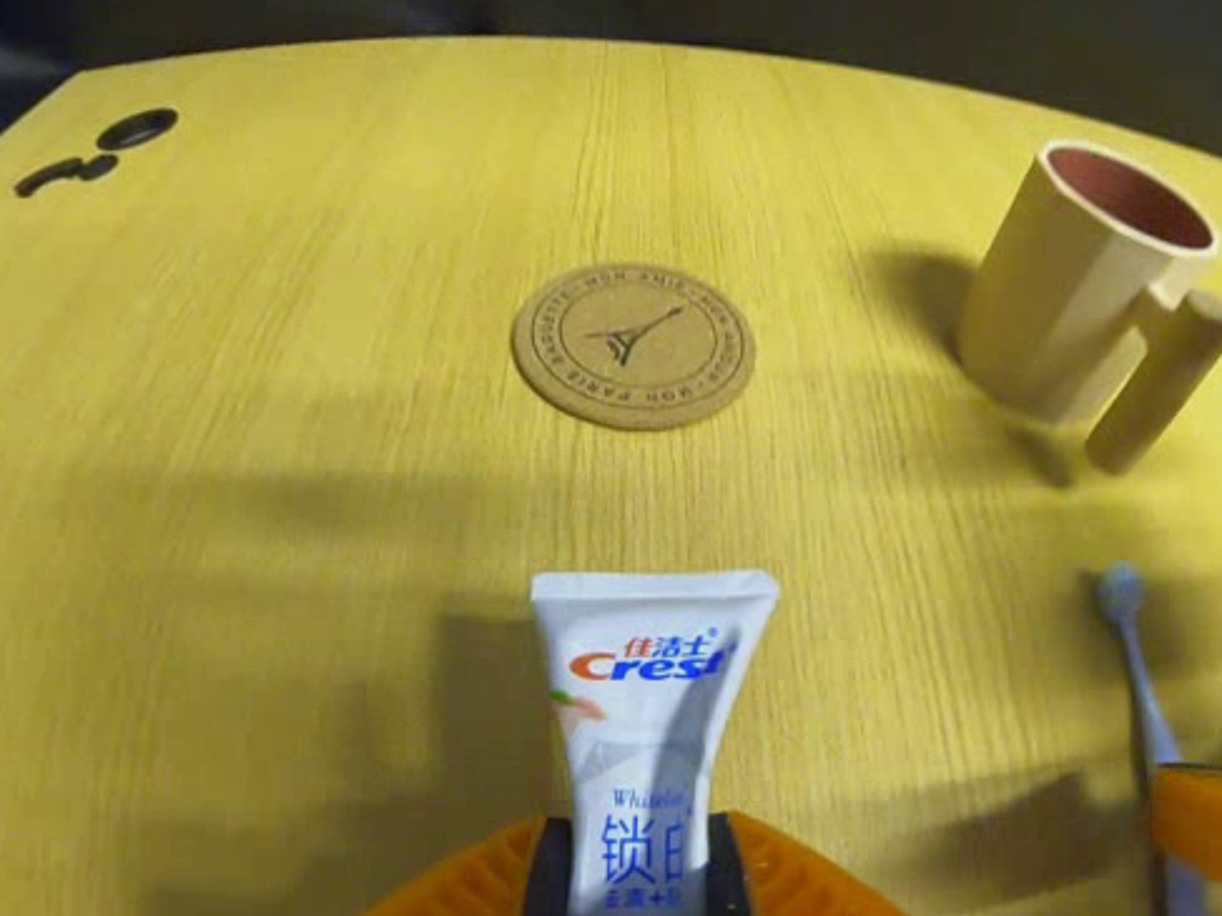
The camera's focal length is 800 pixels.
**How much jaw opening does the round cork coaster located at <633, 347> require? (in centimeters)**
9.2 cm wide.

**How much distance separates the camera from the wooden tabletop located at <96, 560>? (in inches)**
I'd estimate 8.3 in.

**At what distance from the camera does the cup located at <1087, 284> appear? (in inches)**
It's roughly 9.6 in from the lens.

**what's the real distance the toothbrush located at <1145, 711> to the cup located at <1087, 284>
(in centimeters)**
They're about 16.6 cm apart.

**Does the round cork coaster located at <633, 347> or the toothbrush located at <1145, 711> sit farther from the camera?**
It would be the round cork coaster.

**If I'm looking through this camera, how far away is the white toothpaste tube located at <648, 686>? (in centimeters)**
Maybe 13.8 cm.

